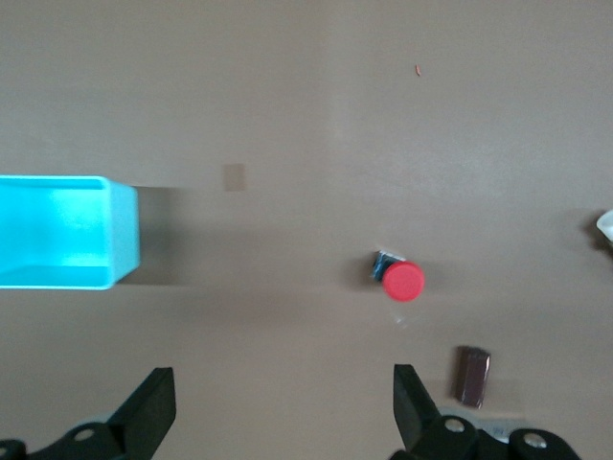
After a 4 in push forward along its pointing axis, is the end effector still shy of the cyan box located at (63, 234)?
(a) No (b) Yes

(b)

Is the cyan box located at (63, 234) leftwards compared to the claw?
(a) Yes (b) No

(a)

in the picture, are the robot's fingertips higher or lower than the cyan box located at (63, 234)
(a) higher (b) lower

(b)

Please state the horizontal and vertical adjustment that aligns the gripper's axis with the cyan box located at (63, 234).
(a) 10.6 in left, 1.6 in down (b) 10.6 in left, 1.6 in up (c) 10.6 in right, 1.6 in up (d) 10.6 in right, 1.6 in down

(b)

